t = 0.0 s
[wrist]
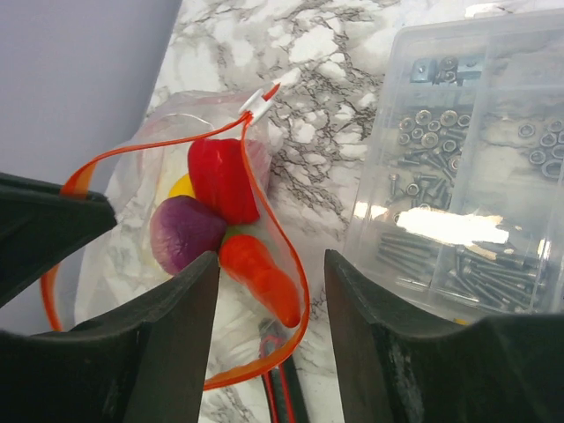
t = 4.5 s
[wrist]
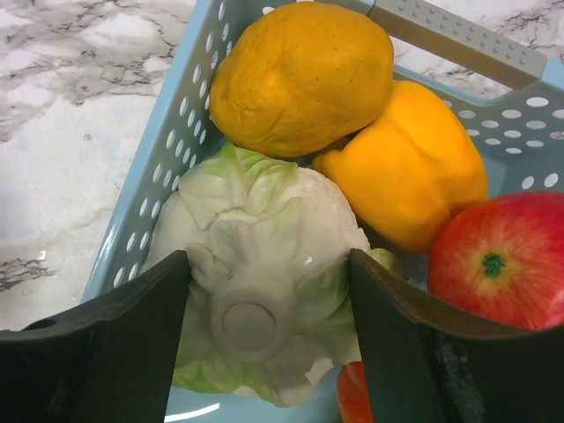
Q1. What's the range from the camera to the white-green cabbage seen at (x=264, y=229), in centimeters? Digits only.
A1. 13.5

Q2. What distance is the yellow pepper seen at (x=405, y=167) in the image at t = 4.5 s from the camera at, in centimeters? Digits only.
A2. 15.5

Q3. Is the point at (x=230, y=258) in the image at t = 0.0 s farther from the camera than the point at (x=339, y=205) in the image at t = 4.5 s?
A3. yep

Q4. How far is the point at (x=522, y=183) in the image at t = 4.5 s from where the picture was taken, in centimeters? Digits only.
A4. 21.1

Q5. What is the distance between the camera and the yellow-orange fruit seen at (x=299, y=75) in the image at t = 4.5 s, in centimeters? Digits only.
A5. 13.3

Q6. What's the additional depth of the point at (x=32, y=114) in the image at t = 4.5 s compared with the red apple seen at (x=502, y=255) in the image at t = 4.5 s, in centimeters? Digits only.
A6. 7.8

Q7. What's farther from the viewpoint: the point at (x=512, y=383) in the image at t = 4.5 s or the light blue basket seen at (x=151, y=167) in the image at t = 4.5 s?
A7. light blue basket seen at (x=151, y=167) in the image at t = 4.5 s

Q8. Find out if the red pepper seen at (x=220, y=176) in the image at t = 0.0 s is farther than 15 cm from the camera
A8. yep

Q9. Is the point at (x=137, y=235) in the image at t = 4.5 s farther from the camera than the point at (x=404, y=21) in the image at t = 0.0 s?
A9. nope

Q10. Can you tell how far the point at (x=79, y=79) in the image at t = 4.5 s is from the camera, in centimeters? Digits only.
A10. 20.5

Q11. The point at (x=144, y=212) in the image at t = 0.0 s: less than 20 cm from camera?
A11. nope

